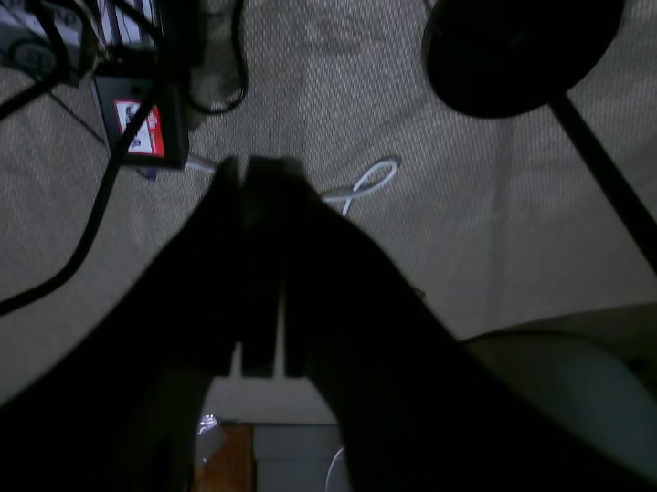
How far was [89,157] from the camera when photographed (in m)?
0.64

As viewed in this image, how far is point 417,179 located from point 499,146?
115 millimetres

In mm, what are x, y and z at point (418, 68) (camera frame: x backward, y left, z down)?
(-607, -103, -210)

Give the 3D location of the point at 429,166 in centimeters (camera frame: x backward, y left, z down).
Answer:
(-72.0, -13.8, -11.1)

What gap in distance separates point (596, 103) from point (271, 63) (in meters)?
0.40

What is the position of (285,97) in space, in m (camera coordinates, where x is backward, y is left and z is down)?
(-0.618, 0.055, -0.185)

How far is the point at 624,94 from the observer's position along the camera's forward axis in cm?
65.2

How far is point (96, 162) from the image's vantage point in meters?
0.65

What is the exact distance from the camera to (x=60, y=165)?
64.6 cm

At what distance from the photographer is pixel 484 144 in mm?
701

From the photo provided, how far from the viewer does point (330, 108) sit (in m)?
0.64

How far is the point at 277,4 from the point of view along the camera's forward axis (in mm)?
531

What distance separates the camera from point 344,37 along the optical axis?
1.867 feet

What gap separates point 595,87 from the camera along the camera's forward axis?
0.64 metres

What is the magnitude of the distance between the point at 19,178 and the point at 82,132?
0.13m
